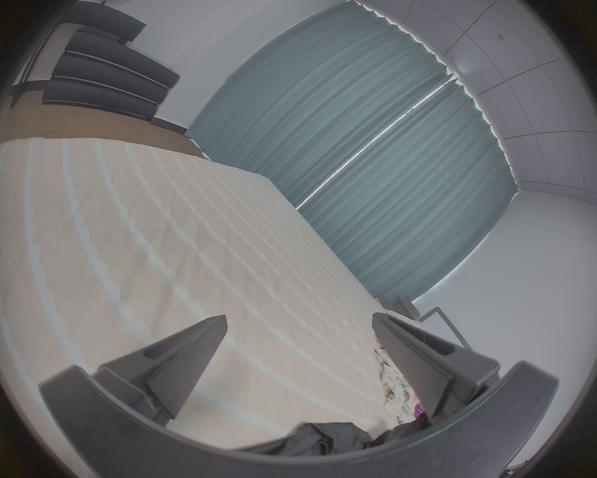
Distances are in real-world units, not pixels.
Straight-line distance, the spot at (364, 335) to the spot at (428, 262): 147.8 cm.
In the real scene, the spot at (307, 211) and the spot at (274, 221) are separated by 93.5 cm, point to point.
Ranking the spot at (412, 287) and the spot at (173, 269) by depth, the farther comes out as the spot at (412, 287).
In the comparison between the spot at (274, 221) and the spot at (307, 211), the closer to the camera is the spot at (274, 221).
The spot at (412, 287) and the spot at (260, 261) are 191.4 cm apart.
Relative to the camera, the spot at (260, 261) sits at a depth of 39.2 cm.
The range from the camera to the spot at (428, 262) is 147.2 cm.
